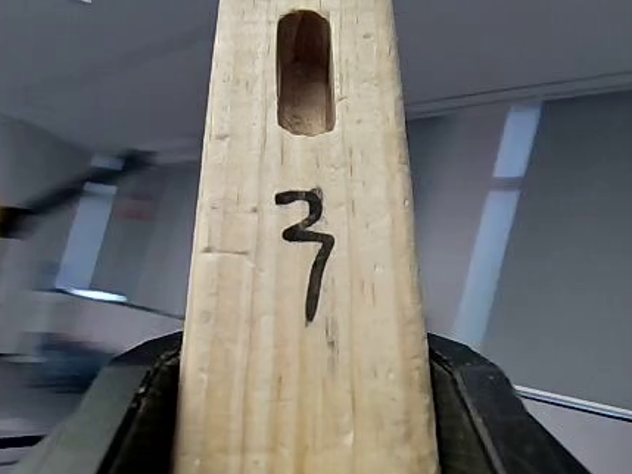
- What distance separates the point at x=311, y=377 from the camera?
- 7 cm
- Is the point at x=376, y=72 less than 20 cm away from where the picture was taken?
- Yes
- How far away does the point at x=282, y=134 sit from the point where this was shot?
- 9 cm
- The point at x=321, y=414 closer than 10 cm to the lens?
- Yes
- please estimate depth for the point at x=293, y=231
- 8 cm
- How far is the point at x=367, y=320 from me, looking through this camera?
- 7 cm
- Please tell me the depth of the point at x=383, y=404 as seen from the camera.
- 7 cm
